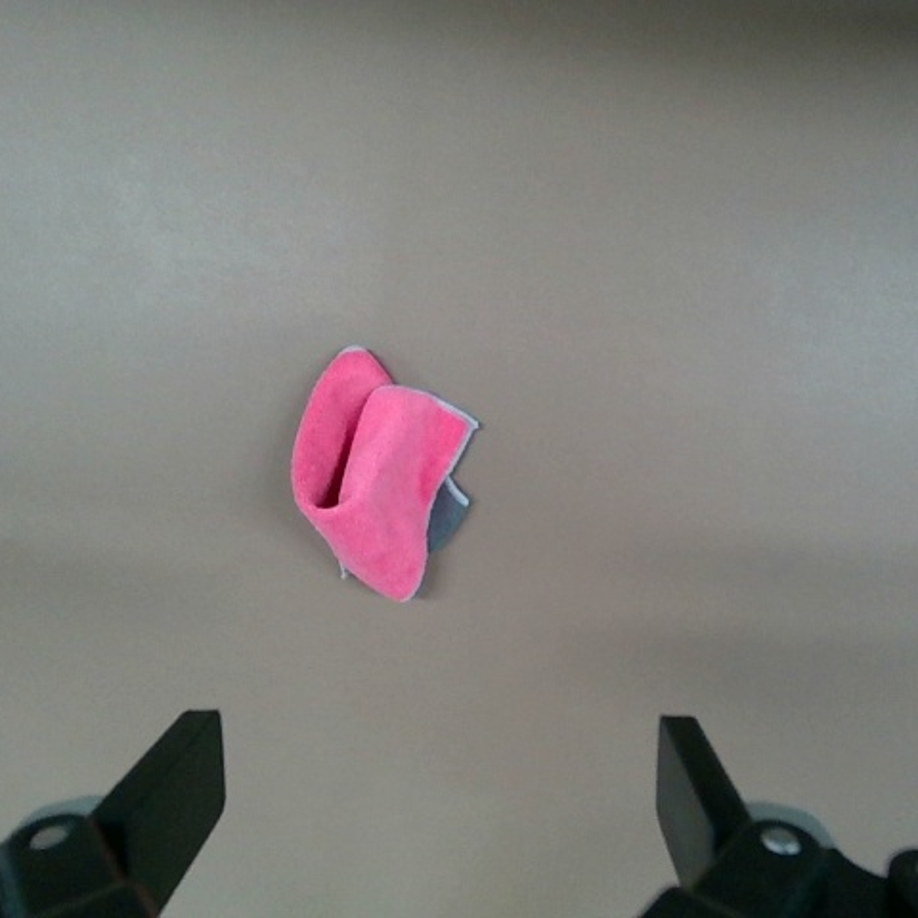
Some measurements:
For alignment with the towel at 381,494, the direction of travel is left.
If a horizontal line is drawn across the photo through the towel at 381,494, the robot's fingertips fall below it.
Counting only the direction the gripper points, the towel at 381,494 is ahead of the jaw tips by 36 cm.
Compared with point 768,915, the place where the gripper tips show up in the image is higher.
